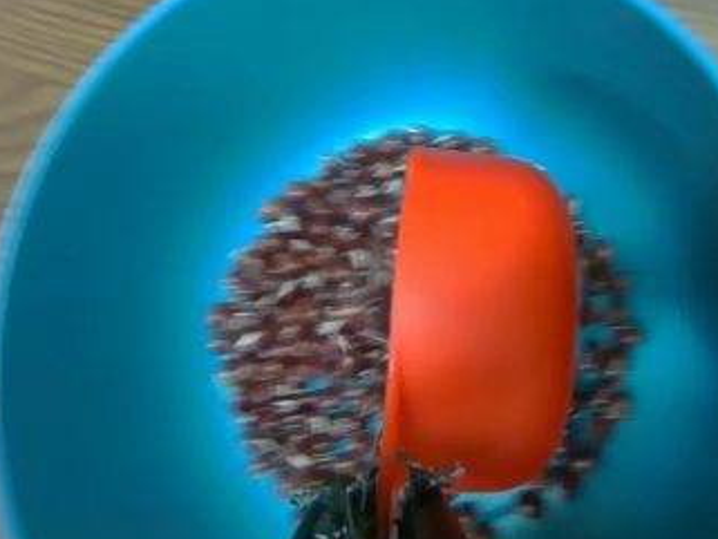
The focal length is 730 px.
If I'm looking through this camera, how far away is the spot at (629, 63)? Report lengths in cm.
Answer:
13.3
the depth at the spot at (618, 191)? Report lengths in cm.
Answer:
16.6
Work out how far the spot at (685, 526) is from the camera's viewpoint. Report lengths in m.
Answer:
0.139
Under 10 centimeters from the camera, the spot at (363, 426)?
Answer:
No.
